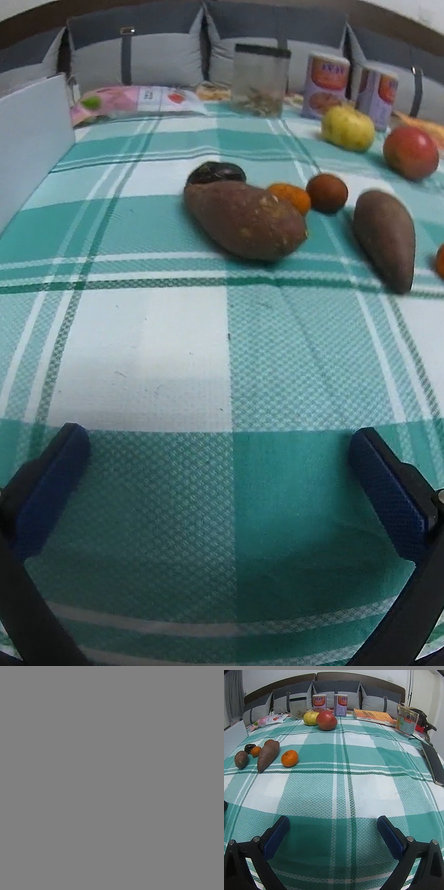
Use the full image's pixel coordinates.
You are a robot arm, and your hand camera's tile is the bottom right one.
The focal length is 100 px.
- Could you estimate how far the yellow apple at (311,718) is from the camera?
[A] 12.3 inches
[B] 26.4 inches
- [A]
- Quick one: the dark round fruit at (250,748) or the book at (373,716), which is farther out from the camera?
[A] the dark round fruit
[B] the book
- [B]
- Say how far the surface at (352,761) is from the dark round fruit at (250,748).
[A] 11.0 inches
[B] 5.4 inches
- [A]
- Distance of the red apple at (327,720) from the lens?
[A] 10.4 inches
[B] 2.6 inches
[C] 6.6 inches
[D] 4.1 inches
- [A]
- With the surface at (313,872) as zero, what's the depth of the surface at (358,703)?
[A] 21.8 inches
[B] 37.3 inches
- [B]
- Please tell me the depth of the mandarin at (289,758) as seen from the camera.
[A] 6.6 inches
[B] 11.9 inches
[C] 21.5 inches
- [A]
